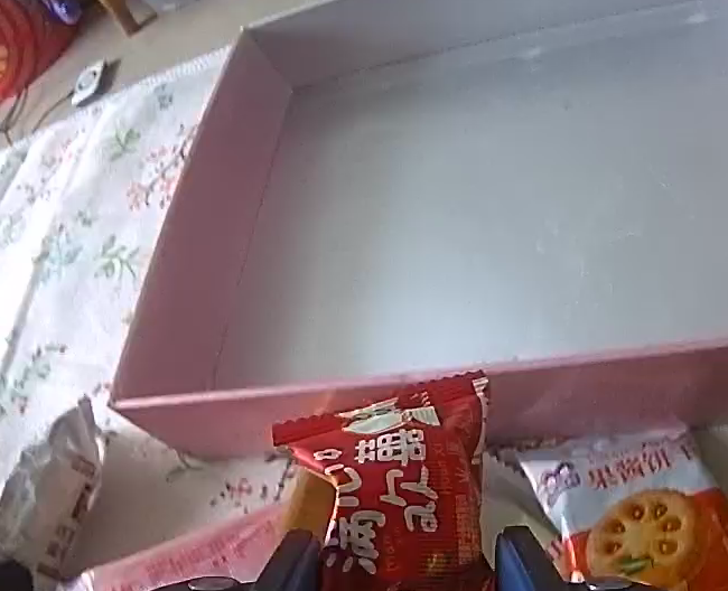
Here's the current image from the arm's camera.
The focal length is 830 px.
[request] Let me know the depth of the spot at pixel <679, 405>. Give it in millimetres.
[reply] 210 mm.
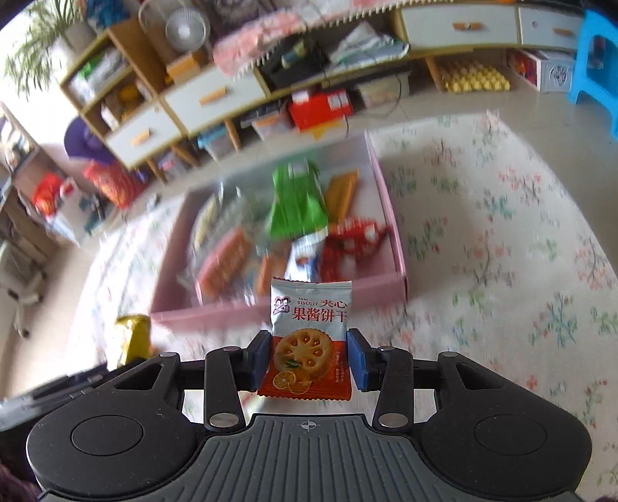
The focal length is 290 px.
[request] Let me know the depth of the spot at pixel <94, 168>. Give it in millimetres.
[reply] 1130 mm.
